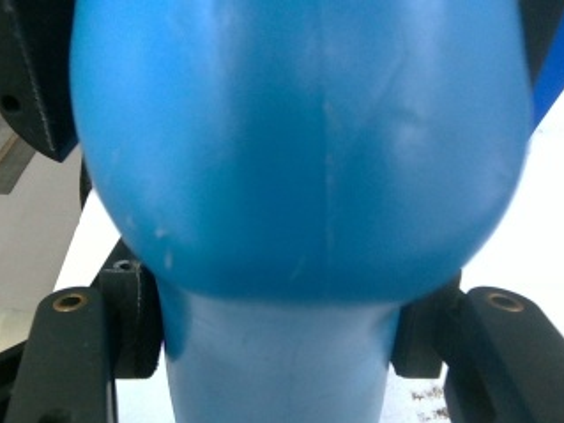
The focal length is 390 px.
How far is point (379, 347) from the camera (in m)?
0.074
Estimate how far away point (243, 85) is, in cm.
4.4
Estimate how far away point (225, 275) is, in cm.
5.3
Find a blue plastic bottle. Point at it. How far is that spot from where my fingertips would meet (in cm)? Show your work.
Where the fingertips would meet: at (256, 234), depth ≈ 11.2 cm
Blue plastic bottle: at (294, 149), depth ≈ 4.6 cm
Ahead = object depth − fingertip depth = 4.6 − 11.2 = -6.6 cm
Right of the fingertips ≈ -0.1 cm
Down from the fingertips ≈ -1.4 cm
Distance = √(ahead² + right² + down²) = √((-6.6)² + (-0.1)² + (-1.4)²) = 6.7 cm
